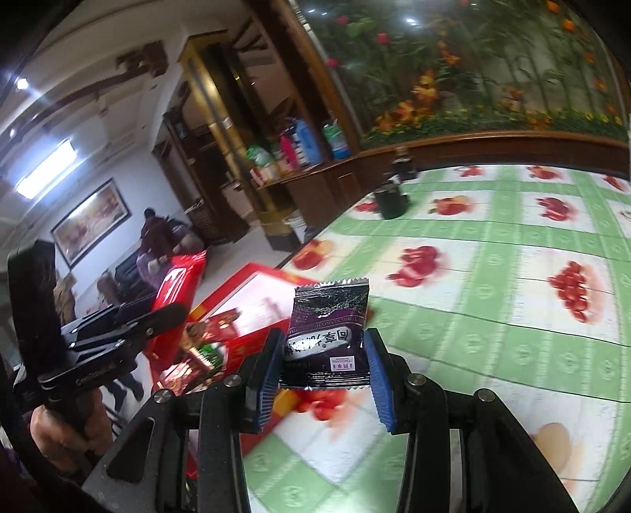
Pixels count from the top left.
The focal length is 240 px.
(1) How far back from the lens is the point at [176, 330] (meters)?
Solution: 0.171 meters.
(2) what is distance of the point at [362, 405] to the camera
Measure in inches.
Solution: 7.3 inches.
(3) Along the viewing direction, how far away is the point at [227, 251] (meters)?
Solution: 3.487 meters.
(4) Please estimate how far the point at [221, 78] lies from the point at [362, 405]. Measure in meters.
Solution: 2.542 meters.
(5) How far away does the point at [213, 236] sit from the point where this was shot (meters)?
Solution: 3.936 meters.
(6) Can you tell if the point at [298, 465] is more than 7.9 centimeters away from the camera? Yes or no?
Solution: Yes.
